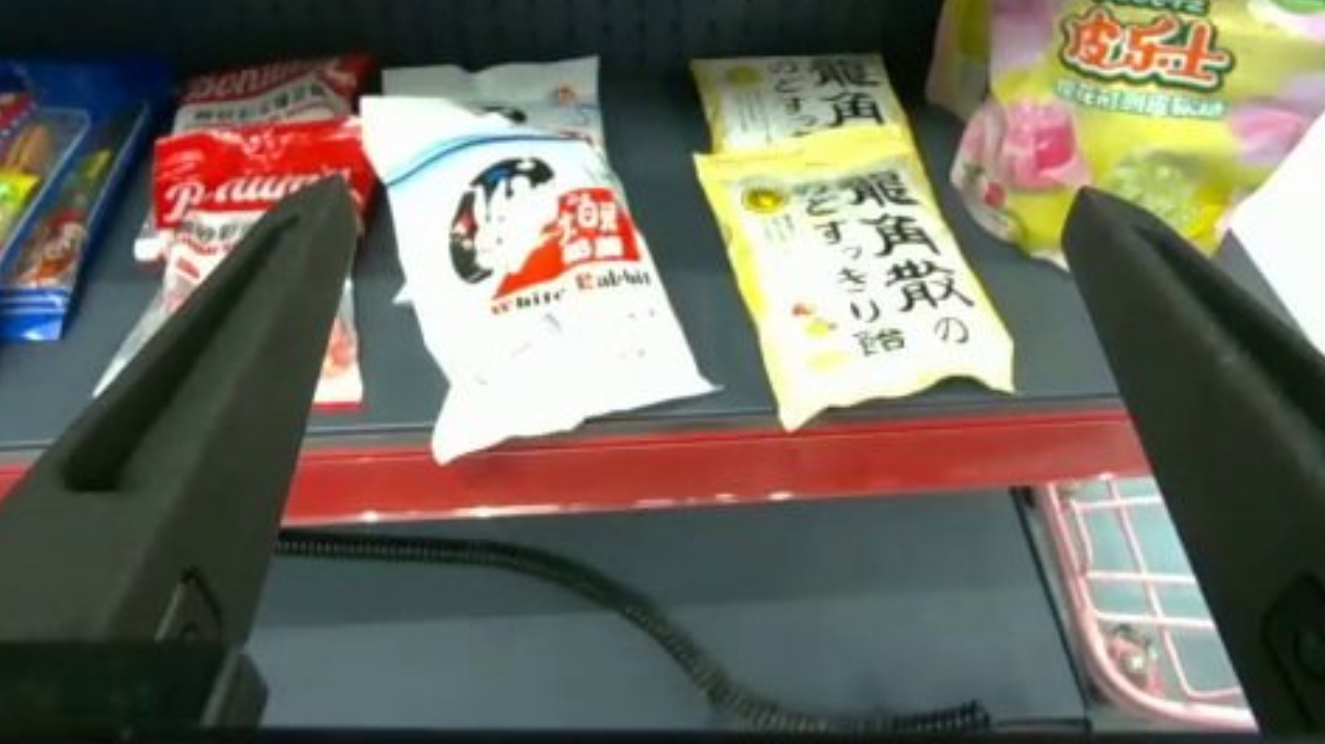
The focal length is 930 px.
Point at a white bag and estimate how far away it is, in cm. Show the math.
Position in the image: (546, 313)
Edges: (409, 279), (629, 221)
Size in pixels = sqrt((629 - 409)^2 + (279 - 221)^2) = 228 px
Actual size: about 9.9 cm
Distance from the camera = focal length * actual size / size in pixels = 930 * 9.9 / 228 = 40.4 cm
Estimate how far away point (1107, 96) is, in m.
0.40
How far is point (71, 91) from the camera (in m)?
0.49
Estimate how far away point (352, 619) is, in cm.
63.7
